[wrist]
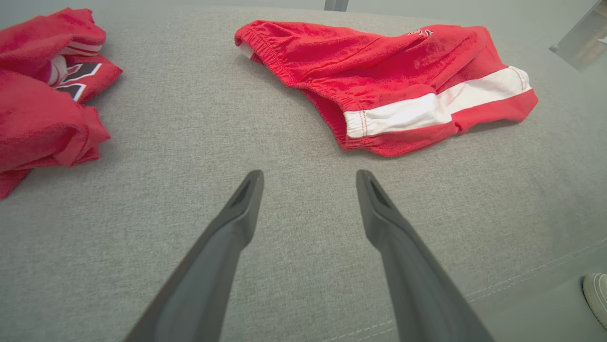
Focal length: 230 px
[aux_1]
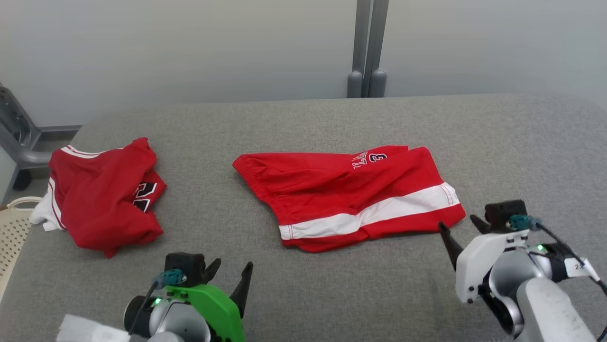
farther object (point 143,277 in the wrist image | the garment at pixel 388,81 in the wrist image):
The garment at pixel 388,81 in the wrist image.
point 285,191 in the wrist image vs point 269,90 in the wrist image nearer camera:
Point 285,191 in the wrist image.
